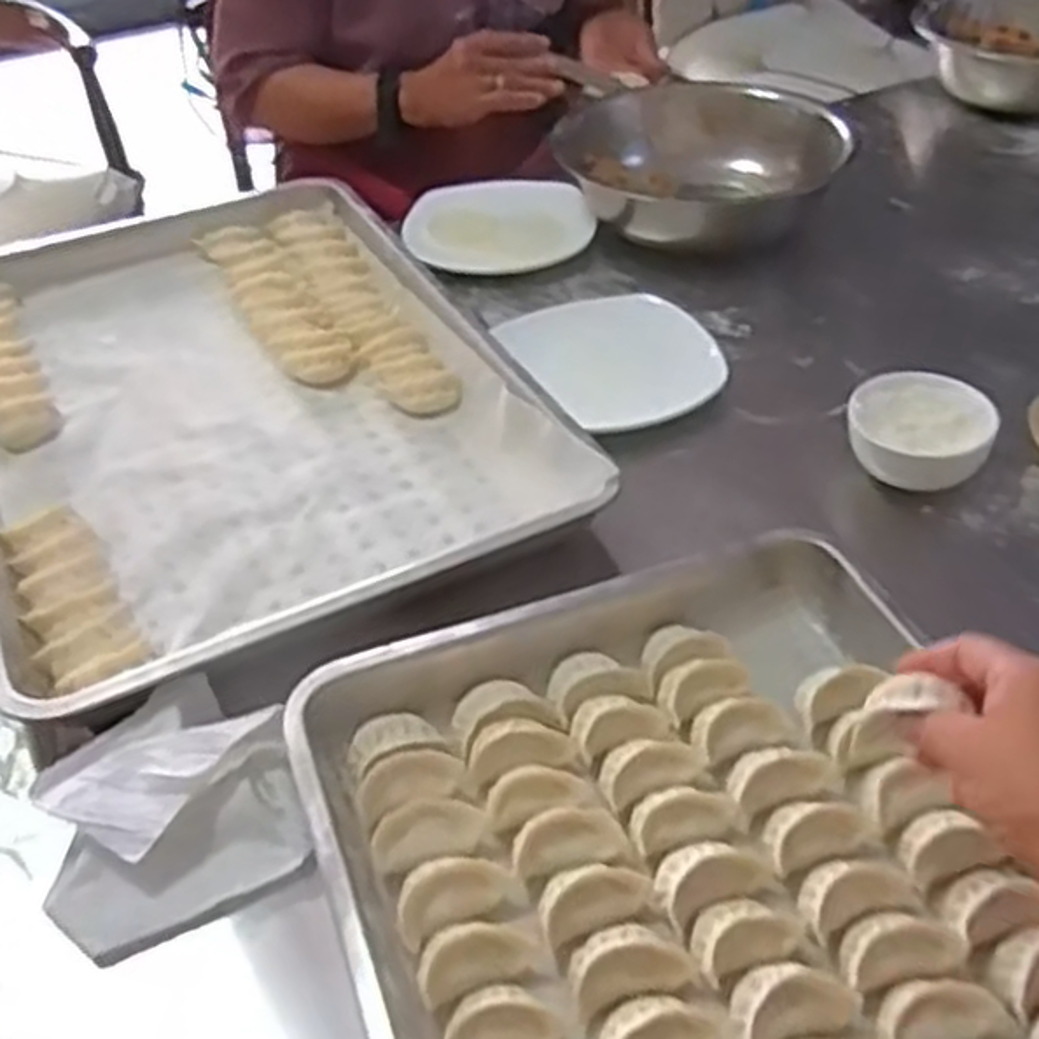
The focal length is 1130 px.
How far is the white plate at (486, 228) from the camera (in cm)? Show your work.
Edges: (400, 228), (597, 228)
Real size ≈ 18.7 cm
Apparent size = 597 - 400 = 197 px
Depth = focal length · real size / apparent size = 1130 · 18.7 / 197 = 107.3 cm
